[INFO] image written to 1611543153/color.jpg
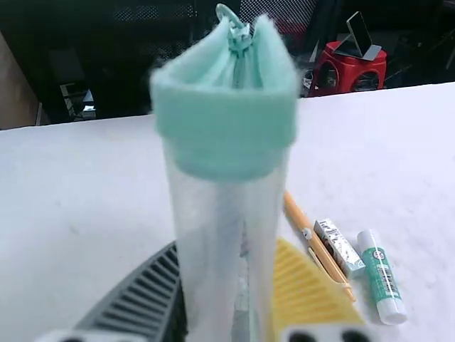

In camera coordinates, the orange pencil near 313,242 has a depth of 29.9cm.
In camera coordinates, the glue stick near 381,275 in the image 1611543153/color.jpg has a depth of 26.4cm.
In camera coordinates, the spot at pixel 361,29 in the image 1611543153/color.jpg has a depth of 151.4cm.
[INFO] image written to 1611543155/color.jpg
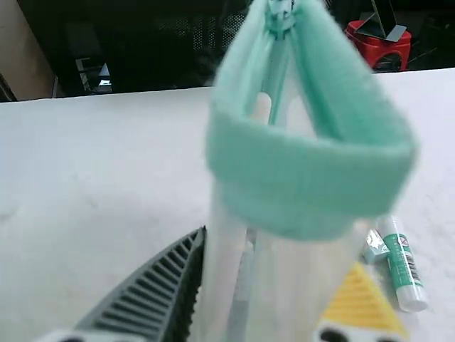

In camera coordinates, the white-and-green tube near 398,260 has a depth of 25.8cm.
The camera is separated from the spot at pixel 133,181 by 33.5cm.
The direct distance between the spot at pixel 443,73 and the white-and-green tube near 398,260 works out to 43.7cm.
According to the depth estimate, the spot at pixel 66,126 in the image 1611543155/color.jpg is 39.6cm from the camera.
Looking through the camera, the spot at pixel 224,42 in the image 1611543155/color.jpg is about 59.3cm away.
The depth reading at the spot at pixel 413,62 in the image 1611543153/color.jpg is 190.1cm.
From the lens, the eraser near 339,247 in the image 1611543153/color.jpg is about 28.9cm away.
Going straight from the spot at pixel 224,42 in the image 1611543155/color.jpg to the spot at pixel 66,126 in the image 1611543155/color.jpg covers 33.0cm.
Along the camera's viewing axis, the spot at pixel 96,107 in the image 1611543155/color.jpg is 42.8cm out.
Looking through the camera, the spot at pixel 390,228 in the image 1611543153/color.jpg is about 32.5cm away.
